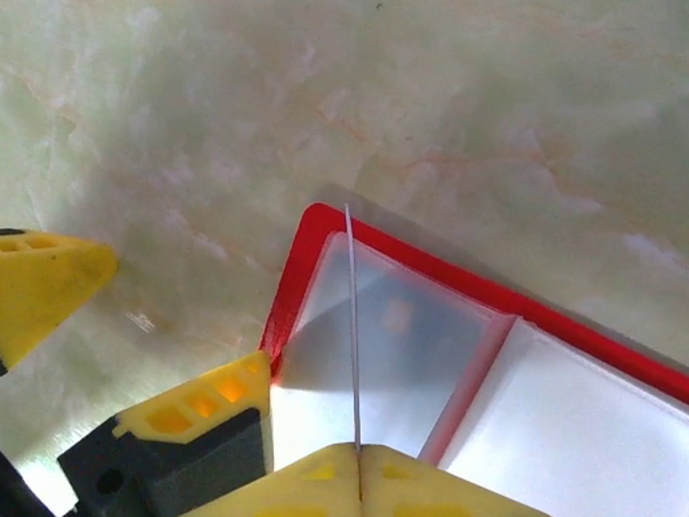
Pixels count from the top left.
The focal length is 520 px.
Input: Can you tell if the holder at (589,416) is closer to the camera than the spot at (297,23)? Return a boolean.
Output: true
